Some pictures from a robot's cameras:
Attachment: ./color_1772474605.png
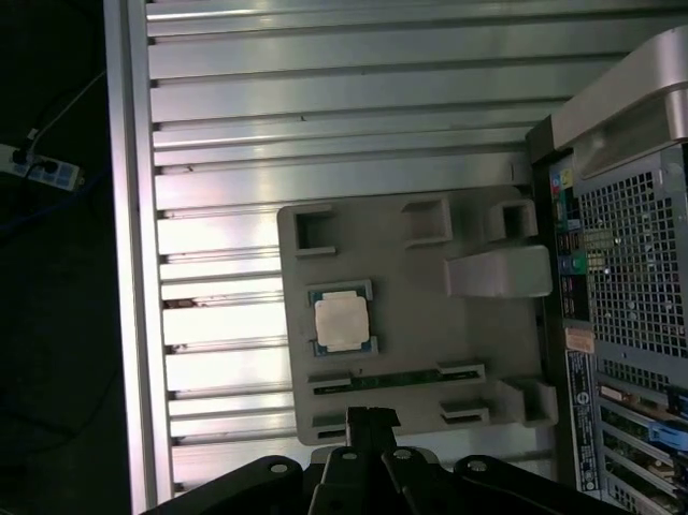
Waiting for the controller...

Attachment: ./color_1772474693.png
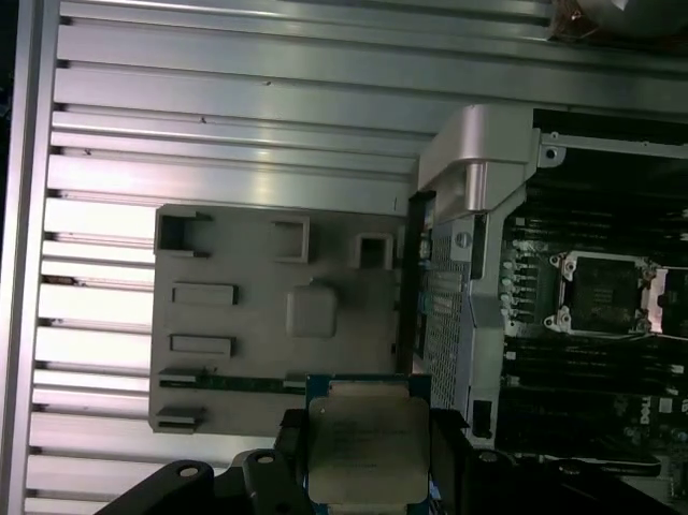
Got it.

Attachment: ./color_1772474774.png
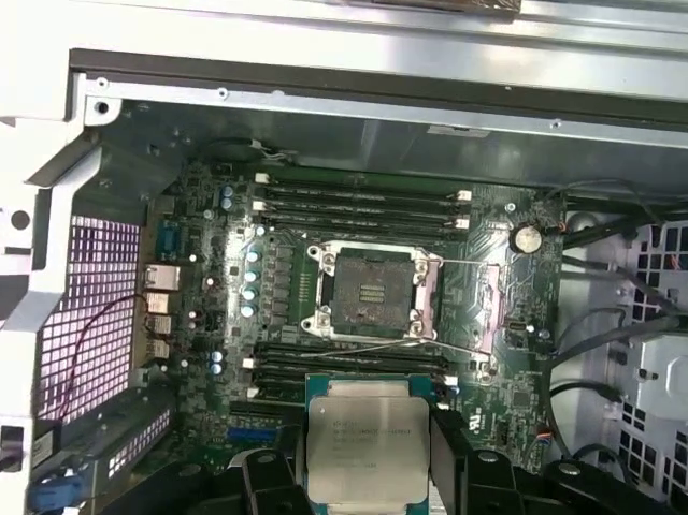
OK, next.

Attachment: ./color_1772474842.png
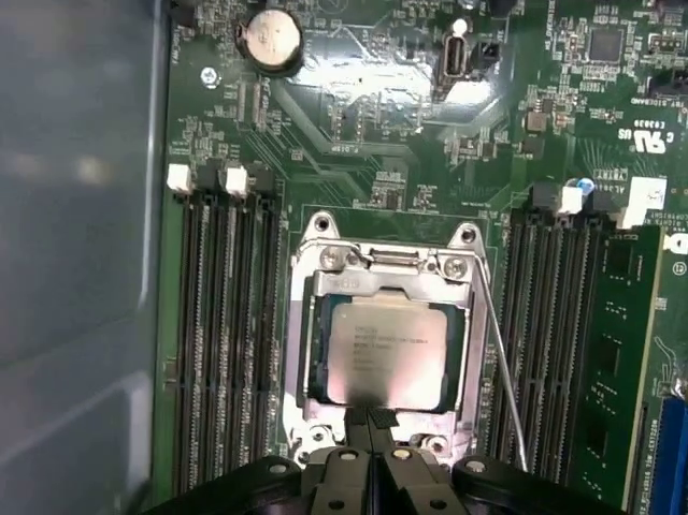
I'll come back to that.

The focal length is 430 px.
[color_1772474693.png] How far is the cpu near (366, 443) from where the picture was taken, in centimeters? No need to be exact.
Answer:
15 cm.
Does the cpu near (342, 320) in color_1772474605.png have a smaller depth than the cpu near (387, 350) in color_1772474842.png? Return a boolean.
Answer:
False
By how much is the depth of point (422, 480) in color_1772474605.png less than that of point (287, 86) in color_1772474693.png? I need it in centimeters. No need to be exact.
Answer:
29 cm.
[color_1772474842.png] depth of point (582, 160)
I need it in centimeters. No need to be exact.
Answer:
16 cm.
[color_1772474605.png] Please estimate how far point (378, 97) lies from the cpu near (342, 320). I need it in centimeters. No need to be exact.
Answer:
20 cm.
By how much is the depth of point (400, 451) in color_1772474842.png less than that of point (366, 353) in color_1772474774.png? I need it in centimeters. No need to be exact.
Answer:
22 cm.
